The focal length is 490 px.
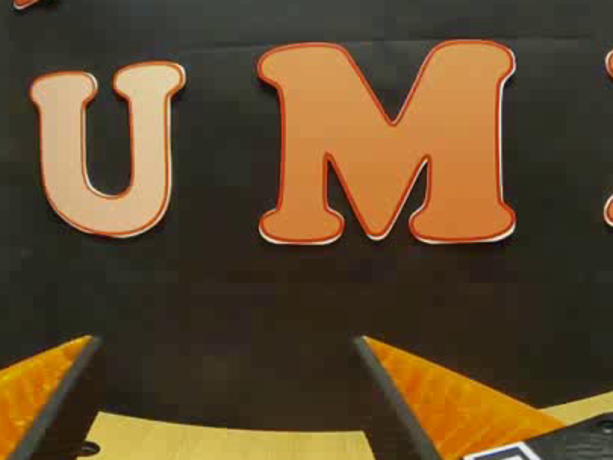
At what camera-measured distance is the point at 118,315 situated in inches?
29.90

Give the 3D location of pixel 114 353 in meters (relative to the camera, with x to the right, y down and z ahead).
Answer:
(-0.317, 0.256, 0.771)

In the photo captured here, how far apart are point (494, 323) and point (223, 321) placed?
42.6 centimetres

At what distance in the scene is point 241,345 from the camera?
75.4cm

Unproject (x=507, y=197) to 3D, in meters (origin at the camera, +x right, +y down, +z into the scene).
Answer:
(0.301, -0.042, 0.679)

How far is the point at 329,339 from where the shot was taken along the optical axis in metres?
0.744

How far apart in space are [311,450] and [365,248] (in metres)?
0.379

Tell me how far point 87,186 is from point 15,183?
15.3 centimetres

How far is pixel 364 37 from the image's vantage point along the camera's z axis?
0.653 meters

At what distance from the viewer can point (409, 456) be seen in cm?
10.2

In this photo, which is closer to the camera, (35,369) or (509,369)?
(35,369)

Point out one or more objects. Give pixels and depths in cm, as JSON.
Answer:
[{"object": "wooden table", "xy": [167, 459], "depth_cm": 64.8}]

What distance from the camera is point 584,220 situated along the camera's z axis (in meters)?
0.662

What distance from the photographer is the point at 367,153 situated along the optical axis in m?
0.680

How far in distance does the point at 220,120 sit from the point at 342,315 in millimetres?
384

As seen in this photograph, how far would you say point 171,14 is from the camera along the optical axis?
665 millimetres

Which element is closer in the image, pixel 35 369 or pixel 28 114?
pixel 35 369
